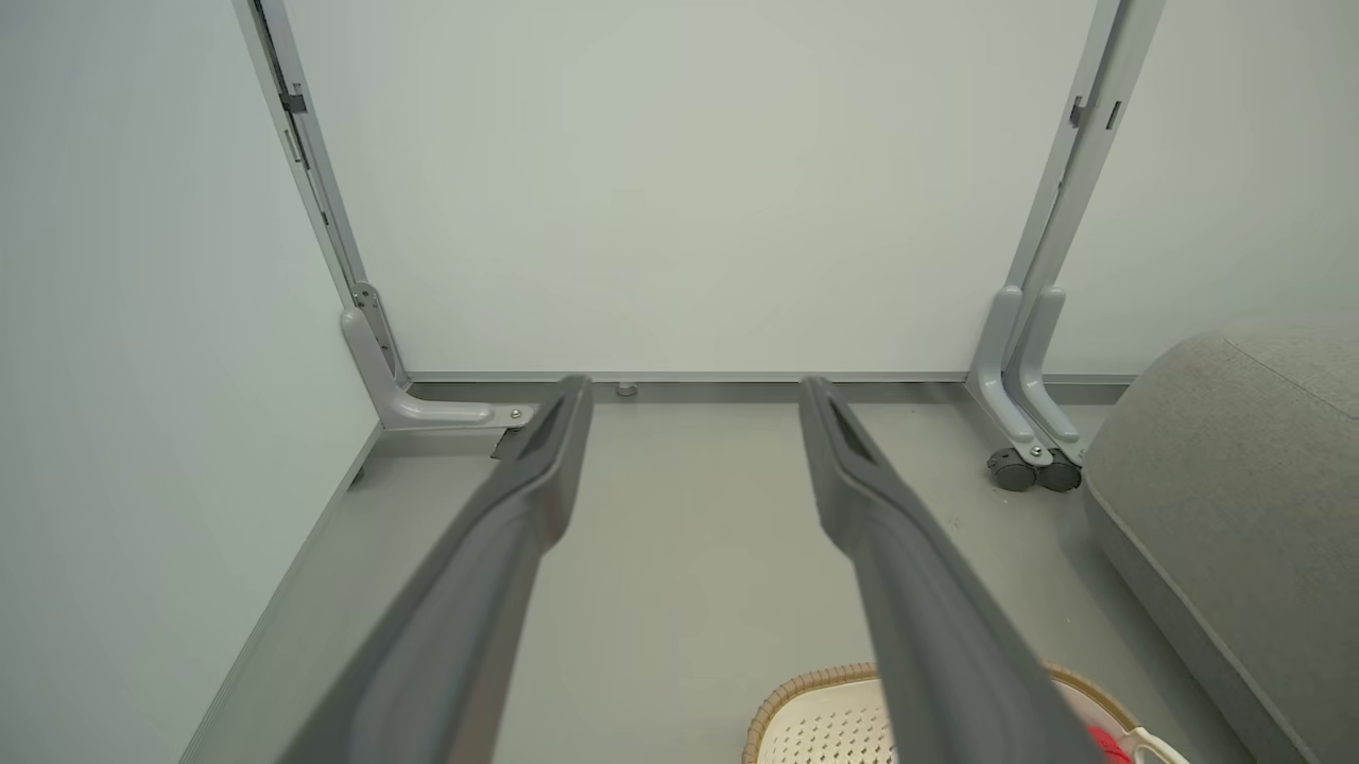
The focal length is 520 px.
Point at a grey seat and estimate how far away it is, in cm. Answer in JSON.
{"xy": [1224, 449], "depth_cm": 44.2}
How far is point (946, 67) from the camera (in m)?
0.614
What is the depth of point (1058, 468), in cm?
71.6
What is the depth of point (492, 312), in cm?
78.0
